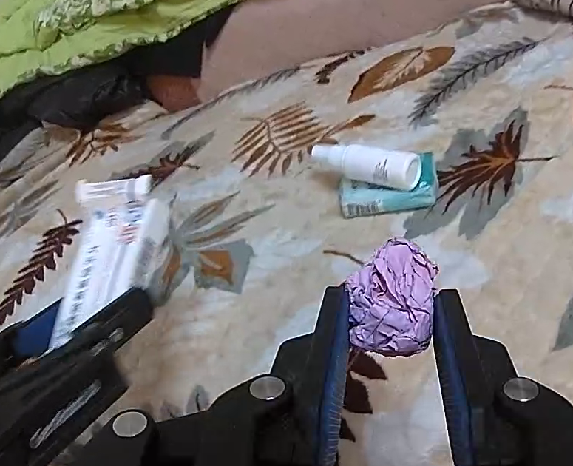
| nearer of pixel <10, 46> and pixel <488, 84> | pixel <488, 84> |
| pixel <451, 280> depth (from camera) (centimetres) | 27 |
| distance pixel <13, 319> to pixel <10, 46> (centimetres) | 53 |
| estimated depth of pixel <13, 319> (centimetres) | 40 |
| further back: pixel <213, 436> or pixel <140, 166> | pixel <140, 166> |
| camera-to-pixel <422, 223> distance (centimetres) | 33 |
